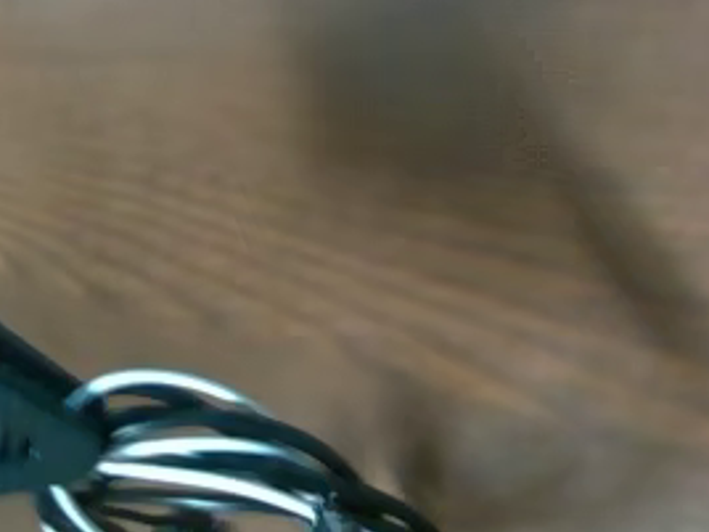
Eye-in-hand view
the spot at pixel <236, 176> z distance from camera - 0.445 m.
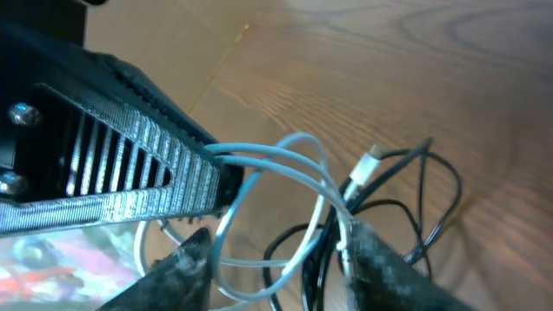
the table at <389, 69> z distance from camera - 0.435 m.
